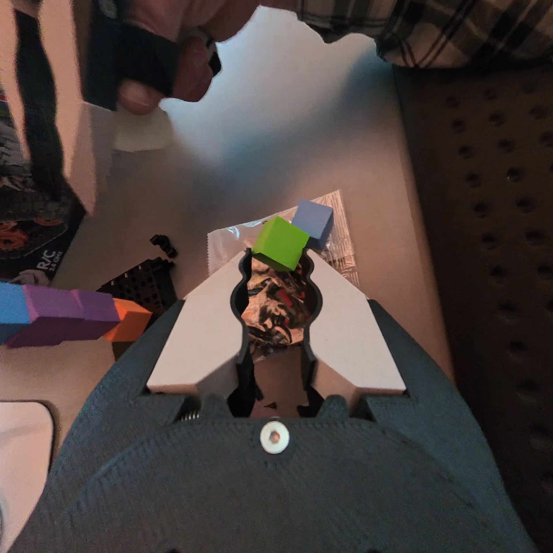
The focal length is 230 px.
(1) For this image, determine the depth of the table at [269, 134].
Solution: It's about 22.9 cm away.
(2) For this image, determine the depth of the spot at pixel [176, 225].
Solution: It's about 23.7 cm away.
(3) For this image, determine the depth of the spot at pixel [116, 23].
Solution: It's about 9.8 cm away.
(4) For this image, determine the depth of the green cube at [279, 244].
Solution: It's about 13.7 cm away.
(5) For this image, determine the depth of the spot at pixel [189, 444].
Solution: It's about 4.8 cm away.
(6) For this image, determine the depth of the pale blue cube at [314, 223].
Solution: It's about 16.4 cm away.
